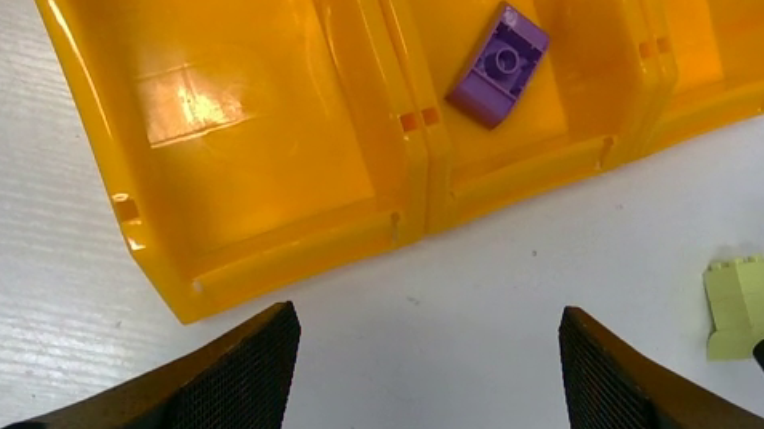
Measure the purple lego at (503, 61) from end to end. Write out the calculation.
Real size ≈ 5.8 cm
Edges: (471, 116), (528, 21)
Size in pixels = sqrt((528 - 471)^2 + (116 - 21)^2) = 111 px
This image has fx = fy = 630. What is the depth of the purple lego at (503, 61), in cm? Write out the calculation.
Distance = focal length * real size / size in pixels = 630 * 5.8 / 111 = 32.9 cm
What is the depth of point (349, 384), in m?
0.337
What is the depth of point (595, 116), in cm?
33.7
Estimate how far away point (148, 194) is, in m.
0.242
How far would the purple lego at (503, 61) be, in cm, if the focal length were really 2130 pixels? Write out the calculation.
Distance = focal length * real size / size in pixels = 2130 * 5.8 / 111 = 111.3 cm
